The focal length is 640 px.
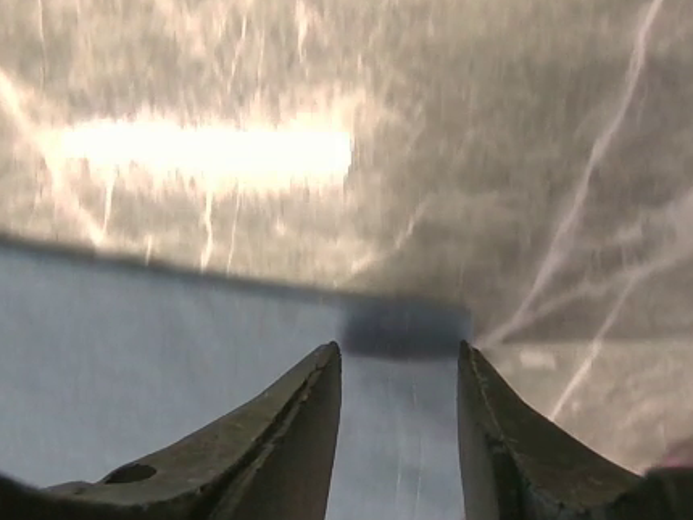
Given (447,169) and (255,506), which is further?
(447,169)

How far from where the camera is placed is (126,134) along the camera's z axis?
0.14 meters

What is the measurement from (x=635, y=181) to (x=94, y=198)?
12.1cm

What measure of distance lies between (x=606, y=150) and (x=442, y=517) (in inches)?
4.97

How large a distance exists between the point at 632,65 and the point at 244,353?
4.57 inches

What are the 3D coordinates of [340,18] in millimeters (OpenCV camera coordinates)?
(-1, -45, 121)

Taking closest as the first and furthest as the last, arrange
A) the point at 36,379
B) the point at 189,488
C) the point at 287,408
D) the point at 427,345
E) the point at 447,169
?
the point at 189,488 → the point at 287,408 → the point at 447,169 → the point at 427,345 → the point at 36,379

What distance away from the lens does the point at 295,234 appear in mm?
149

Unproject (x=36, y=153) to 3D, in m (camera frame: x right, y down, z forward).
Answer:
(-0.069, -0.024, 0.151)

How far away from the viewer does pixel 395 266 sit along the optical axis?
0.486 feet

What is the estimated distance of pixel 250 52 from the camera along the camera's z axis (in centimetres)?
12.9

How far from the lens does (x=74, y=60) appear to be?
0.450 feet

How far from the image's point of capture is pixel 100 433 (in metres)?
0.20

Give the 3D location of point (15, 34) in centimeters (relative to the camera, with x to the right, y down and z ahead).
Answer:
(-6.6, -4.5, 13.7)

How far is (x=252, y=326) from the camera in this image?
16.6 cm

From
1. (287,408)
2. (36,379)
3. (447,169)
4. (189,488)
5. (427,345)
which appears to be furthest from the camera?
(36,379)

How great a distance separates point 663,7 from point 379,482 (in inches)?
5.76

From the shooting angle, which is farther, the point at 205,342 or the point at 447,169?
the point at 205,342

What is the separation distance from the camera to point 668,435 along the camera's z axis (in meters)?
0.16

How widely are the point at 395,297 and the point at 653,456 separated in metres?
0.09

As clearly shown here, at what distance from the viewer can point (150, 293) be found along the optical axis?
167 millimetres

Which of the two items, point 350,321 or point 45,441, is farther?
point 45,441
